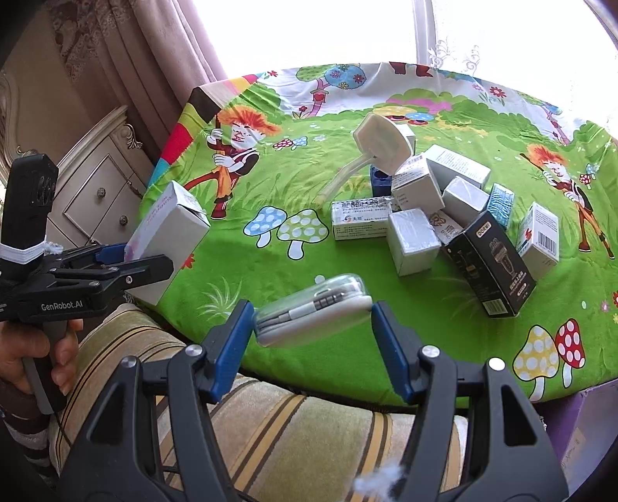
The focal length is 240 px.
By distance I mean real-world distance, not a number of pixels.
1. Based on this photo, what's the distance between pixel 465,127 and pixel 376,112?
0.177 m
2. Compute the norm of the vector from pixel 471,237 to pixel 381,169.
0.119 m
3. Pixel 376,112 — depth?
0.399 m
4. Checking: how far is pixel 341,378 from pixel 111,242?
0.620 m
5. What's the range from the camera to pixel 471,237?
0.150 m
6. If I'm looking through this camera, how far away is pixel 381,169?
0.229 m
